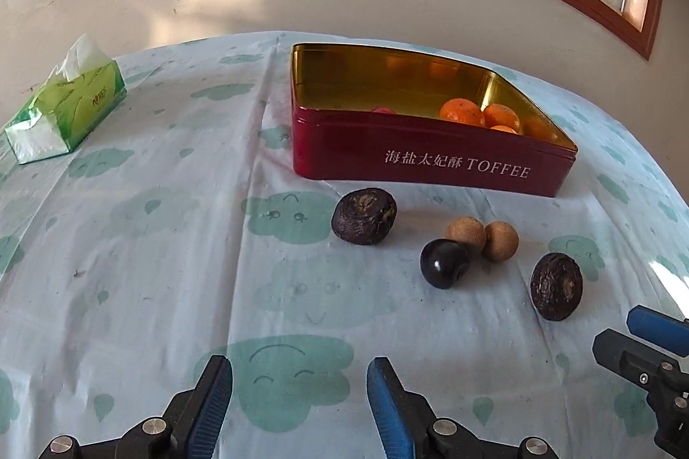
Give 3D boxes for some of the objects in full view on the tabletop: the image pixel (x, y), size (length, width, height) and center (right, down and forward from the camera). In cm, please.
1. shiny black round fruit: [443, 262], [2.5, 2.0, 2.0], [5.1, 2.0, 16.4] cm
2. dark brown dried fruit: [364, 216], [3.1, 2.8, 2.4], [1.0, -0.5, 17.9] cm

